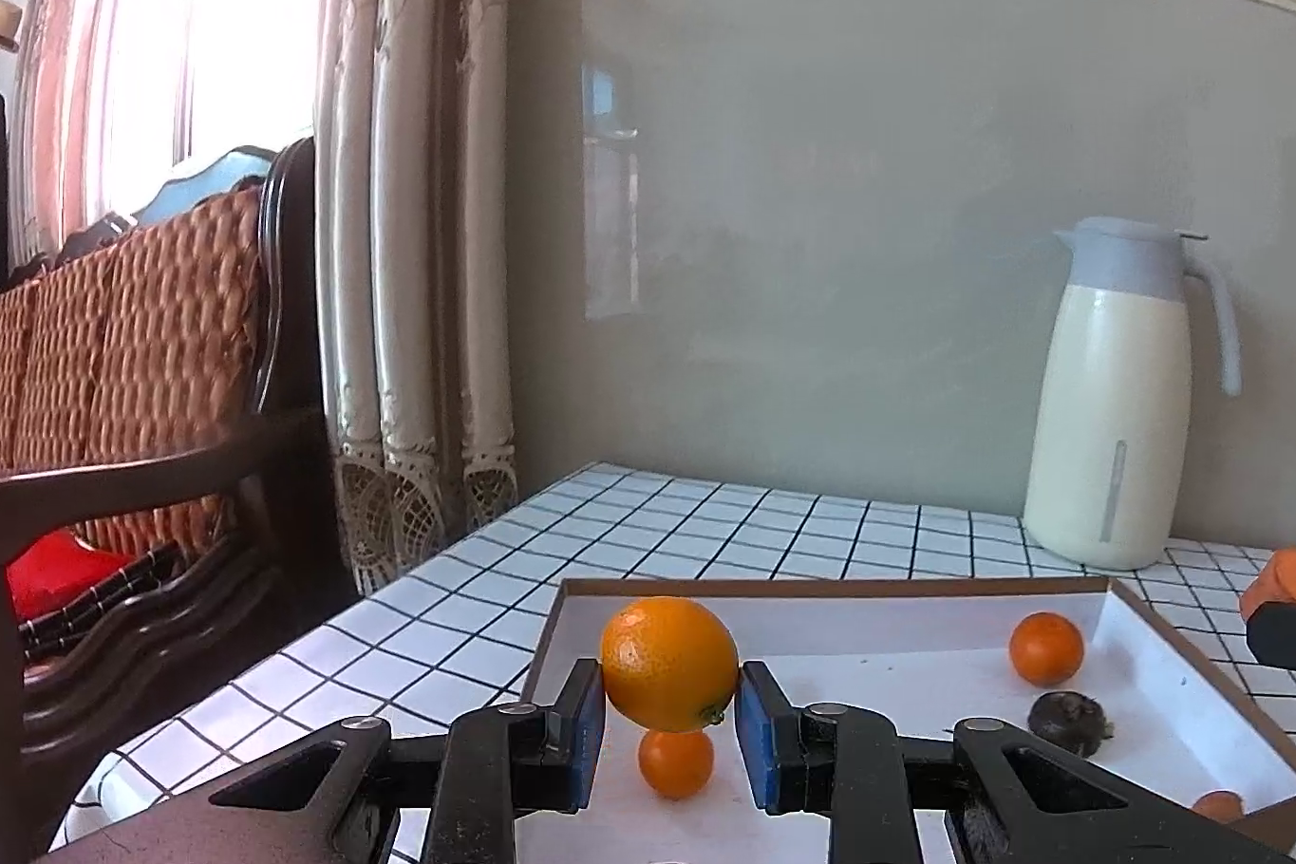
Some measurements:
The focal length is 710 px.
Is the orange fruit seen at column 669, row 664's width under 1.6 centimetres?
No
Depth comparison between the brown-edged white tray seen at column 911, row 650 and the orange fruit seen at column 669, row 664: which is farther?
The brown-edged white tray
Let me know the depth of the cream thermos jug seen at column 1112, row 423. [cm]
~45.5 centimetres
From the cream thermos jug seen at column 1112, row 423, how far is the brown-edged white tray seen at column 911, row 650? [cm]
~25.0 centimetres
